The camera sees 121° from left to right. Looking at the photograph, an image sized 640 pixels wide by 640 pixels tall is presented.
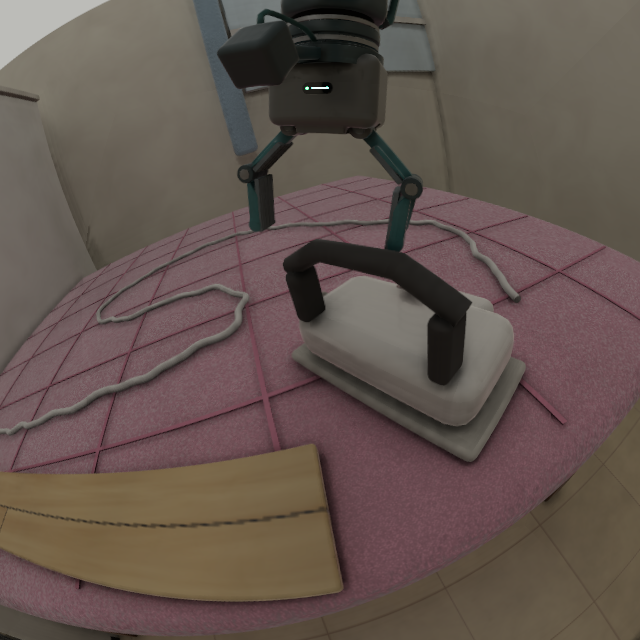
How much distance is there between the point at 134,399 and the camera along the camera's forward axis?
370 millimetres

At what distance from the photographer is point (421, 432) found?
235 millimetres

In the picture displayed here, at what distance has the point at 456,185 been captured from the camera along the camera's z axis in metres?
2.08

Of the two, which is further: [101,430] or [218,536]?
[101,430]

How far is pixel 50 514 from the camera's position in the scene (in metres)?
0.20

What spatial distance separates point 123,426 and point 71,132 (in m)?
2.07

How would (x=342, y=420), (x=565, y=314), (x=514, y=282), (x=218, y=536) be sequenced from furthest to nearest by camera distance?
(x=514, y=282) > (x=565, y=314) > (x=342, y=420) > (x=218, y=536)

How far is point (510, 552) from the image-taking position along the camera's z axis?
1.941ft

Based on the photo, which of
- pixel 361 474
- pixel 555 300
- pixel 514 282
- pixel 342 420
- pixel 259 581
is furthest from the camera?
pixel 514 282

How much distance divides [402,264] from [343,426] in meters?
0.17

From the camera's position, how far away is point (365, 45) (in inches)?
5.03

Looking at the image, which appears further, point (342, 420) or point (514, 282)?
point (514, 282)

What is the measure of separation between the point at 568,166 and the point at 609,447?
136.4 cm

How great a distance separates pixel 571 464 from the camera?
0.18 m

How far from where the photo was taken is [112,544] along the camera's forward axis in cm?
17.6

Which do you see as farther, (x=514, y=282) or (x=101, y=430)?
(x=514, y=282)

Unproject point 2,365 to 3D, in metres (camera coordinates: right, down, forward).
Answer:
(-1.096, 0.157, 0.625)

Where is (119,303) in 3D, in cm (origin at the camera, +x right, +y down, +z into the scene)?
(-57.4, -4.7, 73.8)

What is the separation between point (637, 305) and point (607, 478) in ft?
2.85

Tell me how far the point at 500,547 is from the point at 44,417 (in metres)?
1.18

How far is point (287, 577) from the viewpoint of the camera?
0.501ft

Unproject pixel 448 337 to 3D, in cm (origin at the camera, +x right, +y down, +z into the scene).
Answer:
(7.7, 1.0, 17.0)

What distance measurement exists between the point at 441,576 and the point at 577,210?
176.8 centimetres
